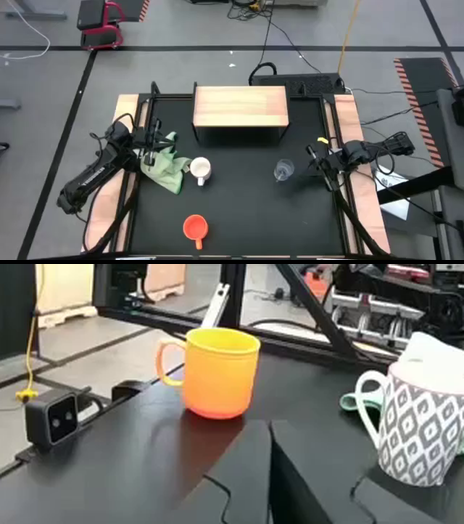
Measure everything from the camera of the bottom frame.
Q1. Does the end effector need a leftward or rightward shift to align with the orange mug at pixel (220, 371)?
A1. left

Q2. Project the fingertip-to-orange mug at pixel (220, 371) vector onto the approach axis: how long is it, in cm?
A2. 37.5 cm

